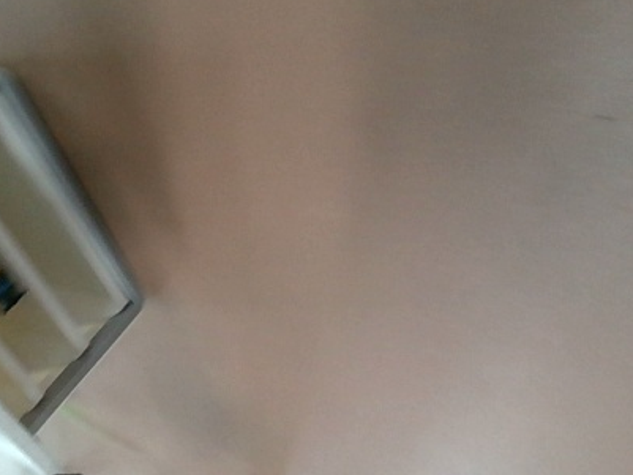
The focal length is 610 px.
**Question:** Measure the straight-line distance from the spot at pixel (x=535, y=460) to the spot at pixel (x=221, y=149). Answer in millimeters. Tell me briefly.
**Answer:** Straight-line distance, the spot at pixel (x=535, y=460) to the spot at pixel (x=221, y=149): 369 mm.

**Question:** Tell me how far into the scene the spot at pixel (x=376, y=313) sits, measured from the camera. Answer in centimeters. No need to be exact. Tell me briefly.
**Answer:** In camera coordinates, the spot at pixel (x=376, y=313) has a depth of 49 cm.

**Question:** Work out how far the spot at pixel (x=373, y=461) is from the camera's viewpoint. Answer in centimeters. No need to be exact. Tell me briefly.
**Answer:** From the viewpoint of this photo, the spot at pixel (x=373, y=461) is 66 cm away.

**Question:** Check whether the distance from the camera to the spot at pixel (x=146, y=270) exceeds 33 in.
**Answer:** No

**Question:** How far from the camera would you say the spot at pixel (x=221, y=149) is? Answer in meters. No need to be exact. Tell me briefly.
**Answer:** Seen from the camera, the spot at pixel (x=221, y=149) lies at a depth of 0.46 m.

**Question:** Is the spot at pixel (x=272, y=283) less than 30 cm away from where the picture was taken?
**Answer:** No

